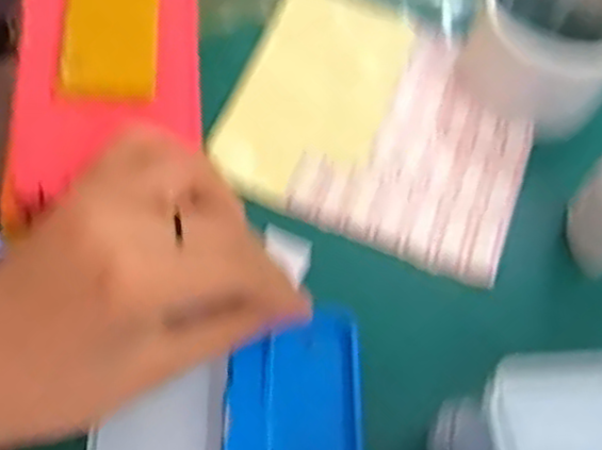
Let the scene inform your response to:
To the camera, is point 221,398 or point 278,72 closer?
point 221,398

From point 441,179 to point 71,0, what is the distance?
0.656 feet

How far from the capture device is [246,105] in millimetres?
421

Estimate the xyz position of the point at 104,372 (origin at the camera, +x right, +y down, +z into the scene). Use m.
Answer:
(-0.071, 0.053, 0.293)

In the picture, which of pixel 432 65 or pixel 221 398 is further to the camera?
pixel 432 65

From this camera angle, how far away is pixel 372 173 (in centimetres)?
40.8

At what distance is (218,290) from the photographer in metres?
0.294

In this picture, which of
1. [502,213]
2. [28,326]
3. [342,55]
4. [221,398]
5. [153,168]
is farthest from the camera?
[342,55]

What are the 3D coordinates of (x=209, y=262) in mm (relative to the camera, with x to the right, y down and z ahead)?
(-33, 13, 292)

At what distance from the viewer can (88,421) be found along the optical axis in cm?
30.8

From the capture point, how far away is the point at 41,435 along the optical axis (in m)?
0.306

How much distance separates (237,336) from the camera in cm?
32.5

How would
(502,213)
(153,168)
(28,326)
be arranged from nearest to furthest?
(28,326) < (153,168) < (502,213)

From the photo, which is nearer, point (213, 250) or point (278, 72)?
point (213, 250)

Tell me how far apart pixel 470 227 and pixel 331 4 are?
0.502 feet

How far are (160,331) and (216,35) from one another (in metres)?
0.196

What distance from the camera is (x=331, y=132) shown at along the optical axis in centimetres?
42.4

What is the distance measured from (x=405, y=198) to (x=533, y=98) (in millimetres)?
82

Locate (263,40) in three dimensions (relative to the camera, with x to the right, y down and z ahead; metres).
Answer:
(-0.021, -0.101, 0.439)

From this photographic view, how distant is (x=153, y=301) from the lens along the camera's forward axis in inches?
11.05

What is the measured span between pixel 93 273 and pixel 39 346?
0.118 ft

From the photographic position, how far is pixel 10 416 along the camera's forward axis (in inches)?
11.62

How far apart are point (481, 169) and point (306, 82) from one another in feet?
0.335
